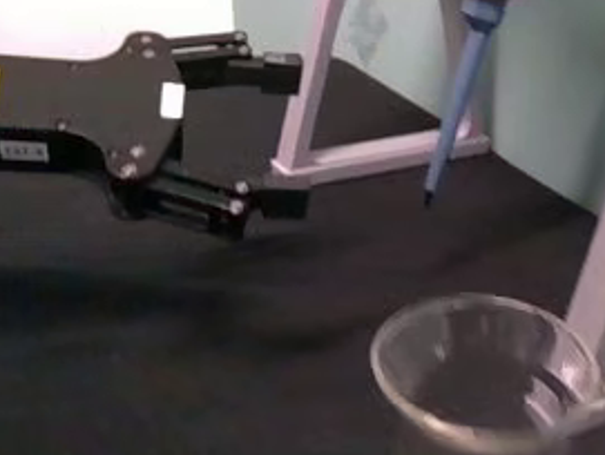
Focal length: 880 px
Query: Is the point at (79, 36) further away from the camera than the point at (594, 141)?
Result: Yes
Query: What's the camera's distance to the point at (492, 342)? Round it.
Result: 19 cm
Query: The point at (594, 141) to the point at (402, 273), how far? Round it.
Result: 17 cm
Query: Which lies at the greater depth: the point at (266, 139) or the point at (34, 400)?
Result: The point at (266, 139)
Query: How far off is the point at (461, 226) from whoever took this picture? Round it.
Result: 54 cm
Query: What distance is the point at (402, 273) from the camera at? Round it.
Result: 49 cm
